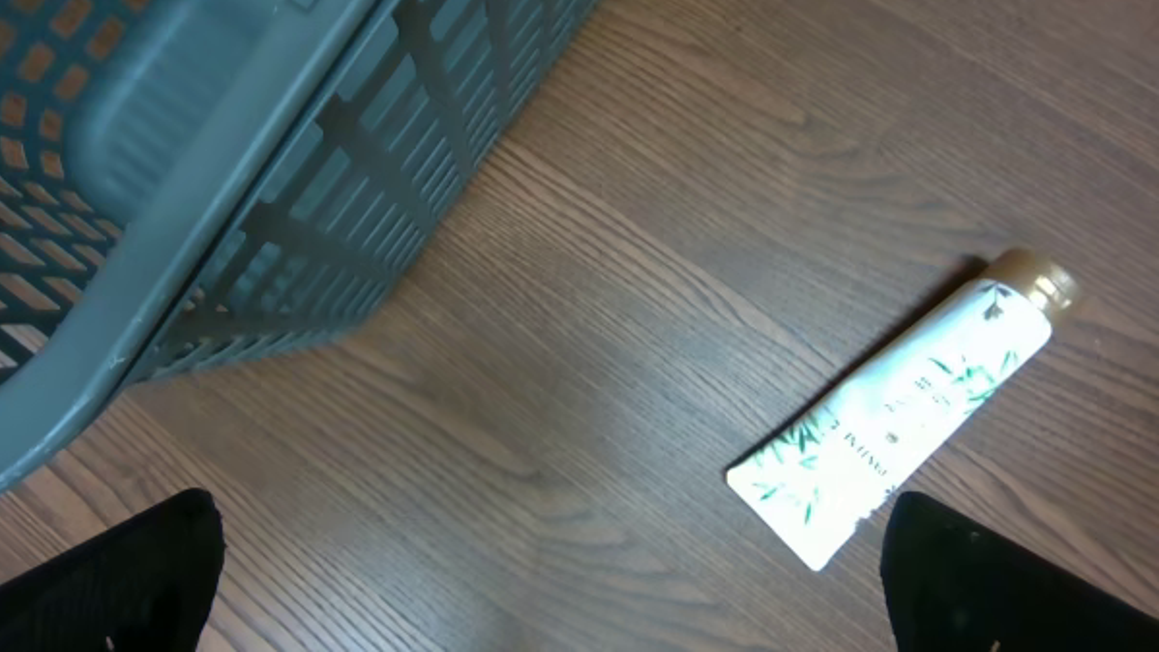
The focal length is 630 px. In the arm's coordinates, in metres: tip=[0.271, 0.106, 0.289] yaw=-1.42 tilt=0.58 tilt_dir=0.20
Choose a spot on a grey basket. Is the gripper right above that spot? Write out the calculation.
Grey basket: pixel (215, 120)
Spot straight below the gripper: (554, 417)
Gap right in the image ~ -0.074 m
Gap up in the image ~ 0.079 m
Image right, in the arm's axes = (cos(yaw), sin(yaw)) = (cos(-1.42), sin(-1.42)) = (0.150, -0.989)
Image up, in the arm's axes = (-sin(yaw), cos(yaw)) = (0.989, 0.150)
Move = gap right * image right + gap up * image up = -0.074 * (0.150, -0.989) + 0.079 * (0.989, 0.150) = (0.067, 0.085) m
Goal = tip + move = (0.271, 0.106) + (0.067, 0.085) = (0.338, 0.191) m
Distance to move = sqrt(0.067**2 + 0.085**2) = 0.108 m
Lined up (within 0.02 m)? 0.108 >= 0.02, so no
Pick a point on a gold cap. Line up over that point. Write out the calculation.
Gold cap: pixel (1024, 267)
Spot straight below the gripper: (554, 417)
Gap right in the image ~ 0.262 m
Gap up in the image ~ 0.089 m
Image right, in the arm's axes = (cos(yaw), sin(yaw)) = (cos(-1.42), sin(-1.42)) = (0.150, -0.989)
Image up, in the arm's axes = (-sin(yaw), cos(yaw)) = (0.989, 0.150)
Move = gap right * image right + gap up * image up = 0.262 * (0.150, -0.989) + 0.089 * (0.989, 0.150) = (0.127, -0.246) m
Goal = tip + move = (0.271, 0.106) + (0.127, -0.246) = (0.398, -0.140) m
Distance to move = sqrt(0.127**2 + (-0.246)**2) = 0.277 m
Lined up already (within 0.02 m)? 0.277 >= 0.02, so no
